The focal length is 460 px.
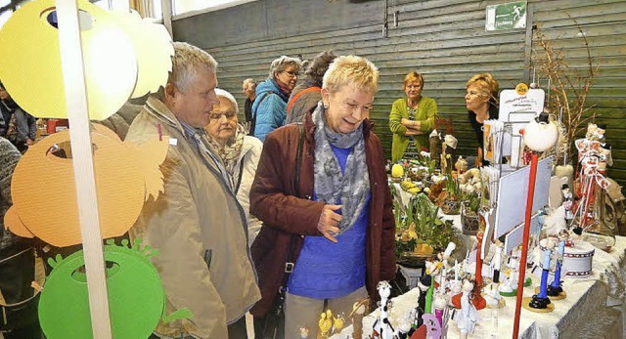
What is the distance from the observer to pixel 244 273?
3.56ft

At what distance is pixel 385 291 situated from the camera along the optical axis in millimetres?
1077

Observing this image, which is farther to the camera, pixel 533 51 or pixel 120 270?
pixel 533 51

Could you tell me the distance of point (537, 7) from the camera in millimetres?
3482

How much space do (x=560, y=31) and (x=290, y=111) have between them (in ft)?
9.61

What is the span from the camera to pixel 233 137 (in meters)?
1.13

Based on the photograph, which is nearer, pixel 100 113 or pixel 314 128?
pixel 100 113

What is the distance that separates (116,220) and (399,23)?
1.89 meters

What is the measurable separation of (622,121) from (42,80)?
3680mm

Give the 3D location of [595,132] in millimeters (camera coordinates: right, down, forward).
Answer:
(1190, -157, 1923)

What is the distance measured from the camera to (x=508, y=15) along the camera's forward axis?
10.7ft

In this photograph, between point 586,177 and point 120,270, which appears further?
point 586,177

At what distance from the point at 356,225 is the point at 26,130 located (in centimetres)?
101

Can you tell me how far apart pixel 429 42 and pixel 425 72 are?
0.72 feet

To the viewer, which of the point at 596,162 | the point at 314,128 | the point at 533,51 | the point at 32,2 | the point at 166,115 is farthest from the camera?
the point at 533,51

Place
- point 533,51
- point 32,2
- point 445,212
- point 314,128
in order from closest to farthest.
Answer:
point 32,2, point 314,128, point 445,212, point 533,51

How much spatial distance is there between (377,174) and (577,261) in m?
0.89

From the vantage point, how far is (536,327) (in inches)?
55.6

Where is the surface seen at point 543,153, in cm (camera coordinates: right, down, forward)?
(99, -7, 197)

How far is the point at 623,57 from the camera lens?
3.20 m

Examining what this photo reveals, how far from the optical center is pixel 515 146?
1.78 metres

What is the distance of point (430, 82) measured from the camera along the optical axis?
3.27 metres

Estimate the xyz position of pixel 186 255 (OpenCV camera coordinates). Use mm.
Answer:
(-245, 167, 883)
